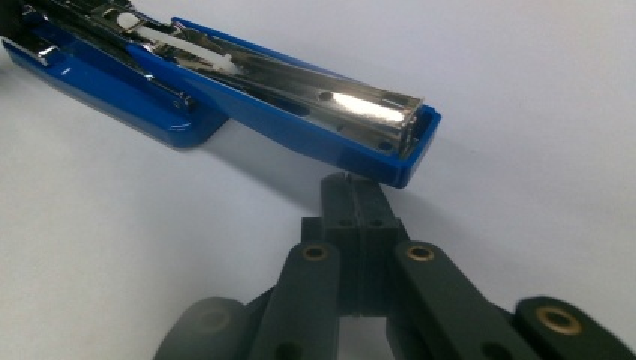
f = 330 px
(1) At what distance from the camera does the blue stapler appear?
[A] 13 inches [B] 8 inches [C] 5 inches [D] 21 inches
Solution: [C] 5 inches
